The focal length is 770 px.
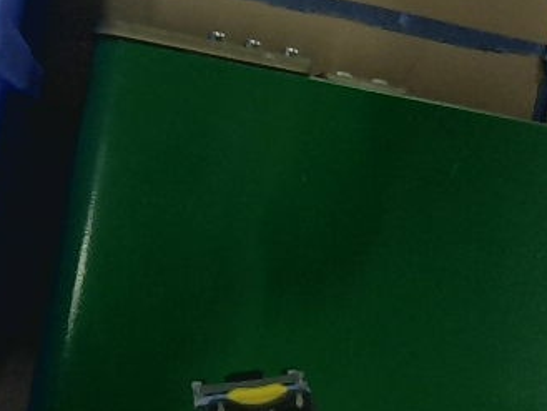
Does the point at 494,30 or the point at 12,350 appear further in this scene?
the point at 494,30

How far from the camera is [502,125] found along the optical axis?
0.303 m

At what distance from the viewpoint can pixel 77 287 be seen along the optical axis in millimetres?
273

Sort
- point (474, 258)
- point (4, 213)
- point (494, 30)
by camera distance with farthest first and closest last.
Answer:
1. point (494, 30)
2. point (4, 213)
3. point (474, 258)

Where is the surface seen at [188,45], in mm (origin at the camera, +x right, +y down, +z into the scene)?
(-30, -57, 276)

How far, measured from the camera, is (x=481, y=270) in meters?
0.305

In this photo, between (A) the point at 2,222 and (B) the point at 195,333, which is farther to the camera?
(A) the point at 2,222

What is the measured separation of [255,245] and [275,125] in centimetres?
4.5

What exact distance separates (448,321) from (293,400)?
0.447ft

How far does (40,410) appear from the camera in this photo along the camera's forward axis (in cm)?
27.2

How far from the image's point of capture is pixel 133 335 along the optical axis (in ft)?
0.909

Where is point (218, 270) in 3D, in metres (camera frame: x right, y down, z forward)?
(-0.020, 0.024, 0.283)

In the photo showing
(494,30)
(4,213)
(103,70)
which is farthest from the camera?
(494,30)

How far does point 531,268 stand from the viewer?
309 mm

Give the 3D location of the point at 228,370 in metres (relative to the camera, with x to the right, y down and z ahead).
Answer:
(-0.017, 0.061, 0.285)

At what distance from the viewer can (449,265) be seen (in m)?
0.302

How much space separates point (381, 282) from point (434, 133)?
2.35 inches

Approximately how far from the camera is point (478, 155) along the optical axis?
0.991 ft

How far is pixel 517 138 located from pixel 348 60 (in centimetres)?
9.4

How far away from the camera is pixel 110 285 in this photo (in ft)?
0.901

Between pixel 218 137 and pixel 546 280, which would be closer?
pixel 218 137

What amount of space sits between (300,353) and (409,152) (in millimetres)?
87

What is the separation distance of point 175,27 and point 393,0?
103 millimetres
